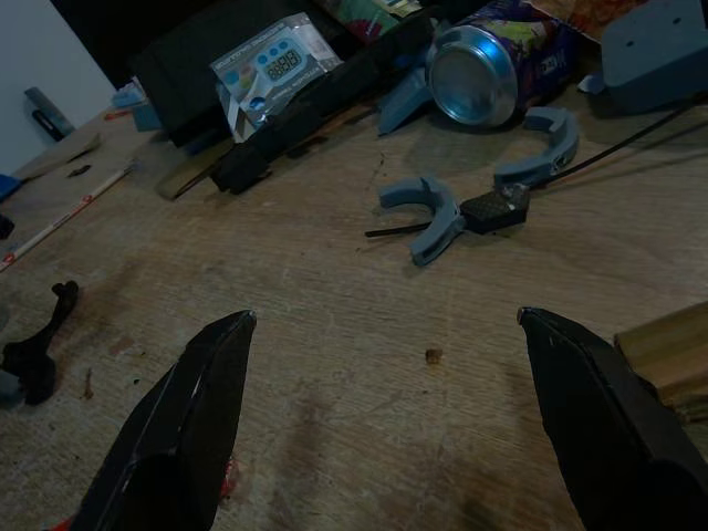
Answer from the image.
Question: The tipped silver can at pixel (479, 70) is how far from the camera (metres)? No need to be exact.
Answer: I'd say 0.24 m.

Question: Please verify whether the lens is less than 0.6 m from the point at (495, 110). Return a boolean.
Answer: True

